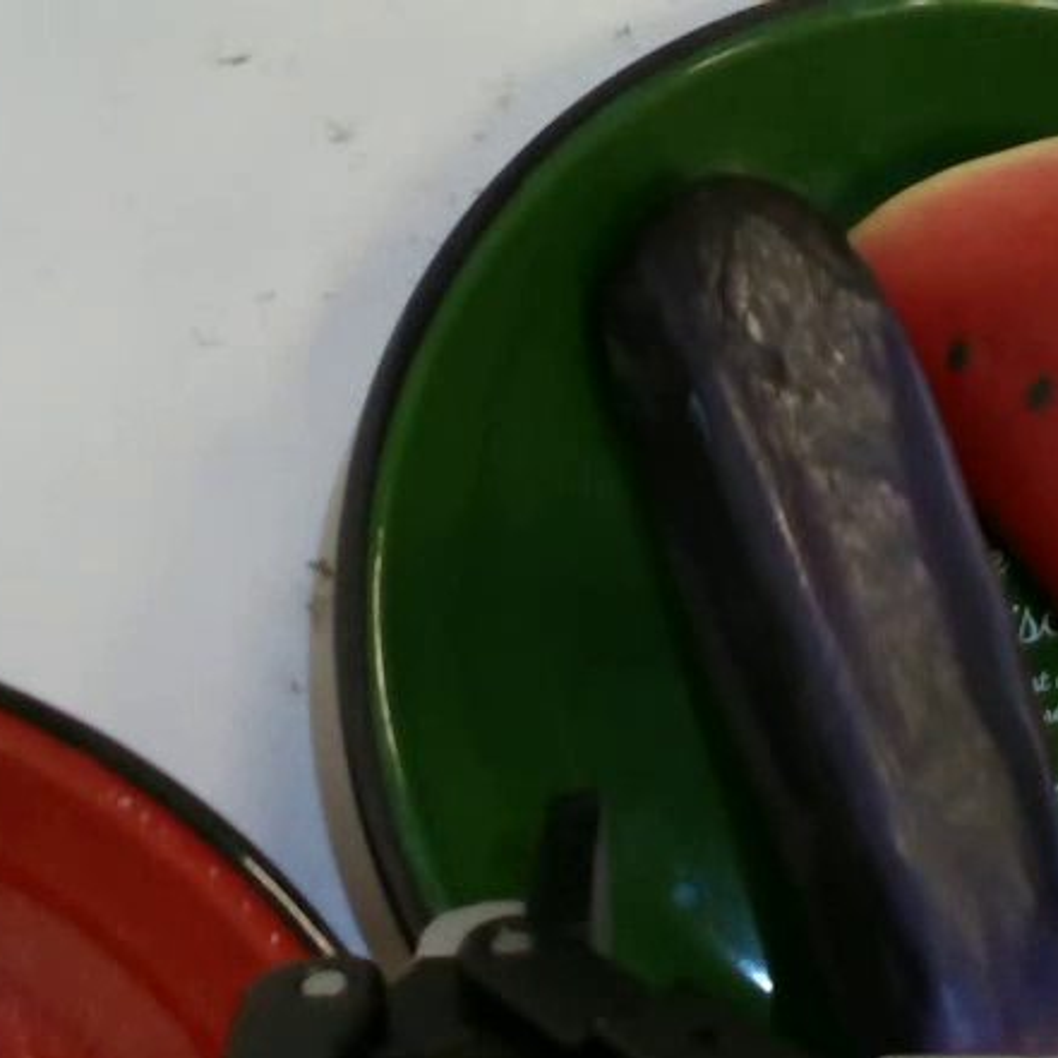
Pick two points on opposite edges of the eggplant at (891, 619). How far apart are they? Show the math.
True size ≈ 4.8 cm
Opposite edges: (703, 673), (998, 589)
Size in pixels = √((998 - 703)² + (673 - 589)²) = 307 px
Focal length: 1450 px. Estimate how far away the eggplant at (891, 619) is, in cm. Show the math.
Distance from the camera = focal length × true size / size in pixels = 1450 × 4.8 / 307 = 22.7 cm
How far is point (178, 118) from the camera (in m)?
0.272
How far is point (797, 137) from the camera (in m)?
0.262
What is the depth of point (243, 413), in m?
0.254
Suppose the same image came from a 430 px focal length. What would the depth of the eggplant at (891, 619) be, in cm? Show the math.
Distance from the camera = focal length × true size / size in pixels = 430 × 4.8 / 307 = 6.7 cm
